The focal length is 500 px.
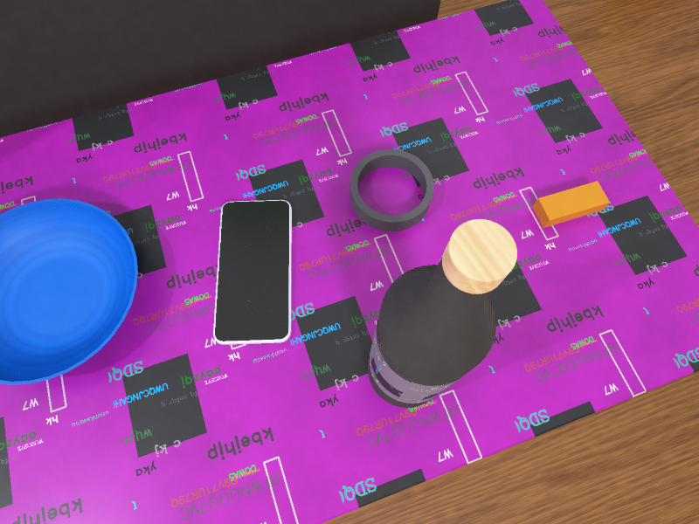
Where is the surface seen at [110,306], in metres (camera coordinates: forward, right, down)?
(0.513, -0.244, 0.046)

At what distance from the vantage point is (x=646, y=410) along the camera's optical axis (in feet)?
4.361

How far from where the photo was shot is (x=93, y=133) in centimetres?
60.1

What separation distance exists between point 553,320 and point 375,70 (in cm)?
37.3

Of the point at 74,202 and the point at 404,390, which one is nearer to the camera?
the point at 404,390

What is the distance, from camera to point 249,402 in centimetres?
48.7

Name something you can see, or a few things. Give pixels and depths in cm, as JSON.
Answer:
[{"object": "bowl", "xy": [60, 286], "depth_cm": 52.5}, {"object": "phone", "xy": [253, 272], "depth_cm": 52.8}, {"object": "bottle", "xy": [440, 316], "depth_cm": 27.3}]

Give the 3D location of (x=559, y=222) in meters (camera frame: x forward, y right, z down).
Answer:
(0.559, 0.234, -0.044)

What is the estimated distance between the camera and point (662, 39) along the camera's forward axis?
5.930 feet

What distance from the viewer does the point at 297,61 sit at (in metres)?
0.644

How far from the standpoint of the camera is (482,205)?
0.570 metres

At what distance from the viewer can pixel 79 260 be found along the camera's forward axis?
1.758ft

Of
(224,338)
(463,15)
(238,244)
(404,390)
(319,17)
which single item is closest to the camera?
(404,390)

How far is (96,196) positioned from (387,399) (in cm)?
39.3

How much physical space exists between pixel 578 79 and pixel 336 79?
30.7cm

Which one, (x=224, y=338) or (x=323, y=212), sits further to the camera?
(x=323, y=212)

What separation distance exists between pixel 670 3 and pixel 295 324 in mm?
2115

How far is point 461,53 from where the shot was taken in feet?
2.138
